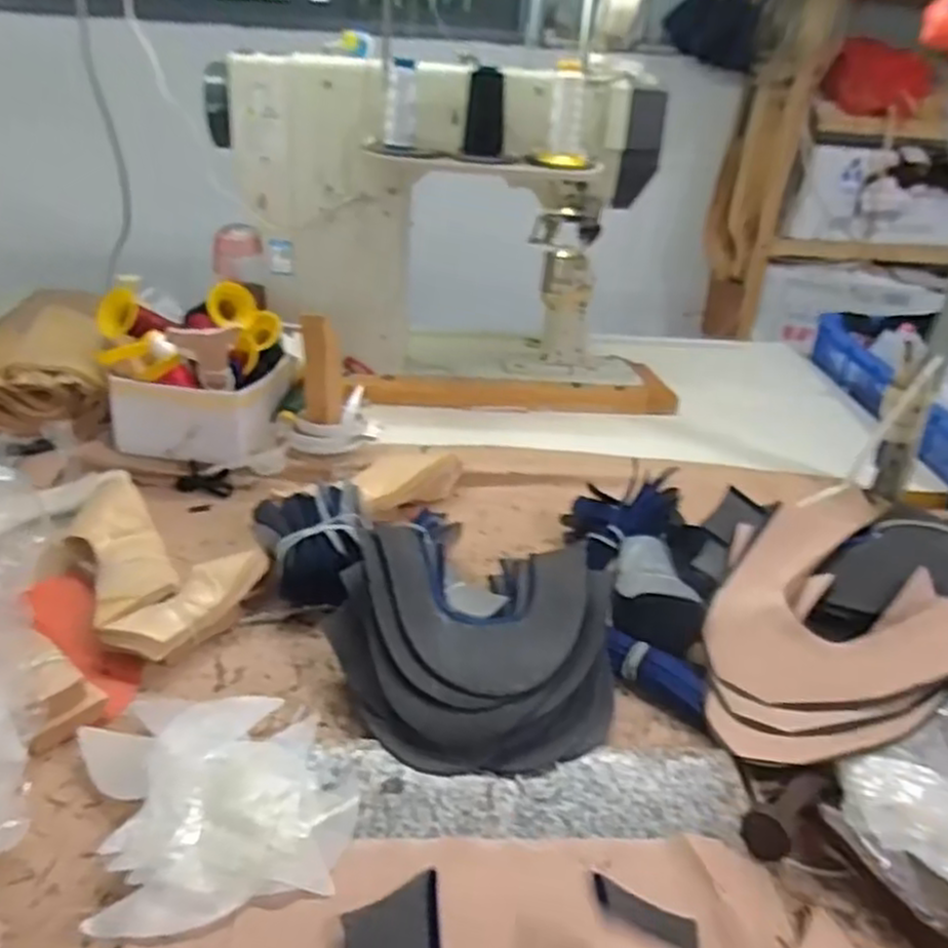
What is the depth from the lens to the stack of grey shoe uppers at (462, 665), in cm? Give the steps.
Opposite edges: (325, 634), (607, 634)
Real span across the line of sight ~ 23.3 cm
Span in pixels = 607 - 325 = 282 px
Focal length ~ 760 px
Distance from the camera = focal length * real span / span in pixels = 760 * 23.3 / 282 = 62.8 cm
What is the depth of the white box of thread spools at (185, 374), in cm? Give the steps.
Opposite edges: (98, 361), (296, 362)
Real span across the line of sight ~ 24.6 cm
Span in pixels = sqrt((296 - 98)**2 + (362 - 361)**2) = 198 px
Distance from the camera = focal length * real span / span in pixels = 760 * 24.6 / 198 = 94.4 cm
